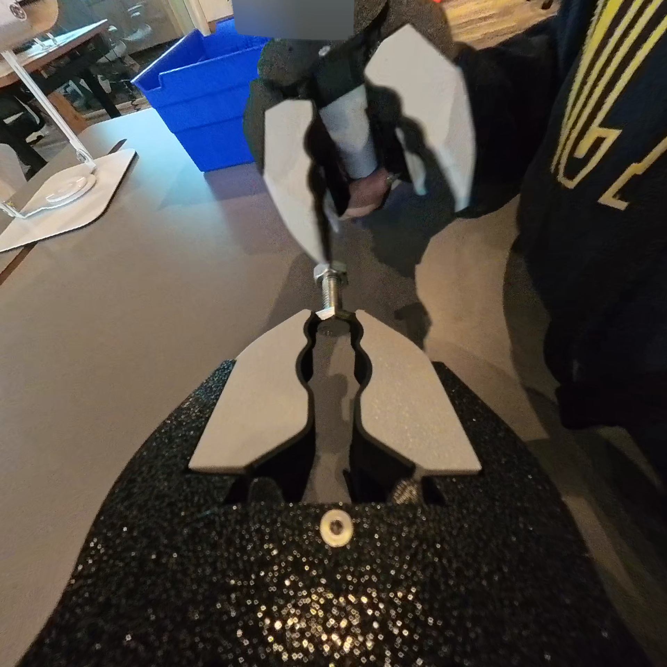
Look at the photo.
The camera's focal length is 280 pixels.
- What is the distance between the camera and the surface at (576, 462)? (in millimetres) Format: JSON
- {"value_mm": 128}
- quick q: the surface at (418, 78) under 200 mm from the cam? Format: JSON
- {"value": true}
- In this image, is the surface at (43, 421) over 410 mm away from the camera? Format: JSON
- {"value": false}
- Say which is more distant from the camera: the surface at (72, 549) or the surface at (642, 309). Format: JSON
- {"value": "surface at (72, 549)"}
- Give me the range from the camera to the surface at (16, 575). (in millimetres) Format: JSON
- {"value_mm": 151}
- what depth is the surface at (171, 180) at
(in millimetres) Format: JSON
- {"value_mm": 389}
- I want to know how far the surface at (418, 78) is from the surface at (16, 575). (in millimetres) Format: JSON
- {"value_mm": 313}
